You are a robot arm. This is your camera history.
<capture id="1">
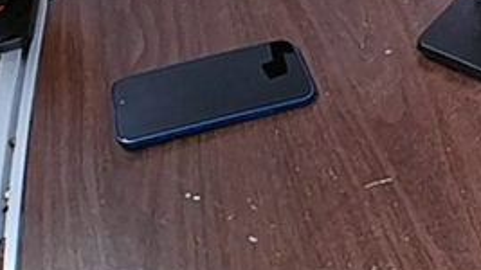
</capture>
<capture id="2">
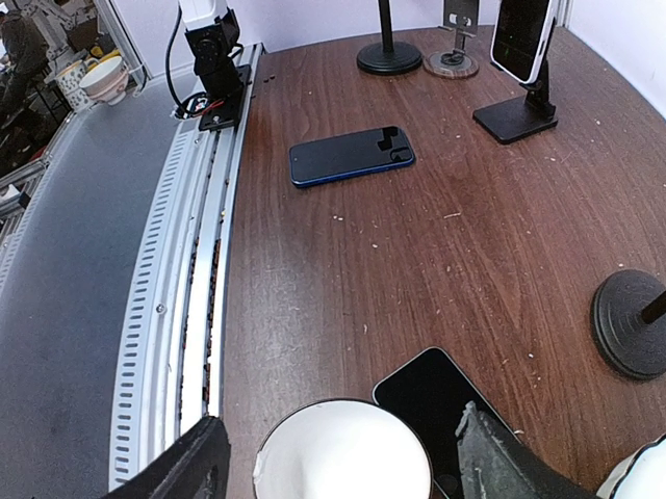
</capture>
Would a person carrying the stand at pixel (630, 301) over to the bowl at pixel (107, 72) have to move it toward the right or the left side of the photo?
left
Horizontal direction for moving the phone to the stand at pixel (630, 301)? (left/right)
right
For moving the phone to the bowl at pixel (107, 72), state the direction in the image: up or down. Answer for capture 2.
up
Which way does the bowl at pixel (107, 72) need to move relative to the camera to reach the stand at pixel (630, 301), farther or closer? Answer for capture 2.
closer
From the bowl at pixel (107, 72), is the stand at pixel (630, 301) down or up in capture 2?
down
